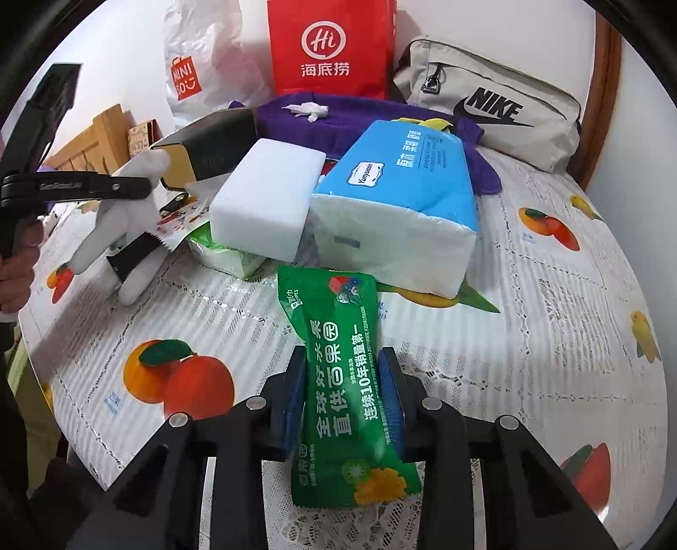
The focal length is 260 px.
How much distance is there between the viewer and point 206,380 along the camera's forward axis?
0.116m

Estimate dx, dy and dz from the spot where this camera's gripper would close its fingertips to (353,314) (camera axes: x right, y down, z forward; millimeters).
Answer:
(4, -23, 1)

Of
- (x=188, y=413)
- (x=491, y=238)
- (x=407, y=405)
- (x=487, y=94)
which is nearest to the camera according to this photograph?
(x=407, y=405)

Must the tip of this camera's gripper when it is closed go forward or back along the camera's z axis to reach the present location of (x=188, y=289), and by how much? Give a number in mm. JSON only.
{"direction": "forward", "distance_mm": 24}

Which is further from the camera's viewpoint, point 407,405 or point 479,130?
point 479,130

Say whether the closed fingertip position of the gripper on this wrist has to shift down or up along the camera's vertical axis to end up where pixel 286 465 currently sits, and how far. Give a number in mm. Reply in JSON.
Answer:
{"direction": "down", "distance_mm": 41}

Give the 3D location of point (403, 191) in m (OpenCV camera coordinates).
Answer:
(0.030, -0.048, 0.123)

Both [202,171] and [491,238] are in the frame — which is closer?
[491,238]

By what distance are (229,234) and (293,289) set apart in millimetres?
45

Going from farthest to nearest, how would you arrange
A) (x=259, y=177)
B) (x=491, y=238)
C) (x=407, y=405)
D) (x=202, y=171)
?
(x=202, y=171) → (x=491, y=238) → (x=259, y=177) → (x=407, y=405)

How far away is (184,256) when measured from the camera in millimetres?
172

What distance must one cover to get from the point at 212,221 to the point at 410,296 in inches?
4.68

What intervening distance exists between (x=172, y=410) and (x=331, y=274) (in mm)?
116

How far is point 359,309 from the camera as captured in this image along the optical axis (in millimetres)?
133

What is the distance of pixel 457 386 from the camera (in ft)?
0.380

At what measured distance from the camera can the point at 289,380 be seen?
0.092 meters

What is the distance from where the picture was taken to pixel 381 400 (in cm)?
10.2

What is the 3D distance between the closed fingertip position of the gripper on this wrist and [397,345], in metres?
0.028

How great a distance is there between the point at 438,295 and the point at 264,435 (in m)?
0.123

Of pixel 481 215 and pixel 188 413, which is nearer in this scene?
pixel 188 413

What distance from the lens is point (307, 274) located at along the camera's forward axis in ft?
0.454

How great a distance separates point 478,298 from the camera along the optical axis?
0.494 ft

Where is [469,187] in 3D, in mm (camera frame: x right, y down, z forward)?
(73, -59, 132)

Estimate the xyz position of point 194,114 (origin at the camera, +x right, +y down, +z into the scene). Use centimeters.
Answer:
(-32.5, -37.7, 40.1)

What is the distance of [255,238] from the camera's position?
0.129 meters

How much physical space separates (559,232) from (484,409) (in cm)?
22.2

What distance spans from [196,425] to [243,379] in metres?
0.052
